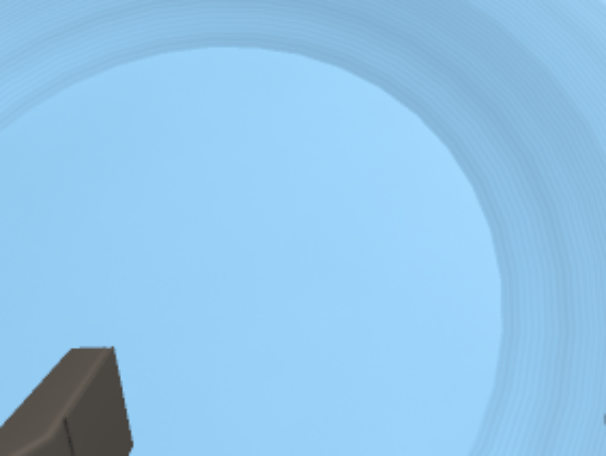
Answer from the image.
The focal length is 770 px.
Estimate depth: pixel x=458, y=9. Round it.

0.21m.

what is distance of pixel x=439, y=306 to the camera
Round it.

0.19m.

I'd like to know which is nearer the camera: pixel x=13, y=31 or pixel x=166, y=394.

Pixel x=166, y=394.

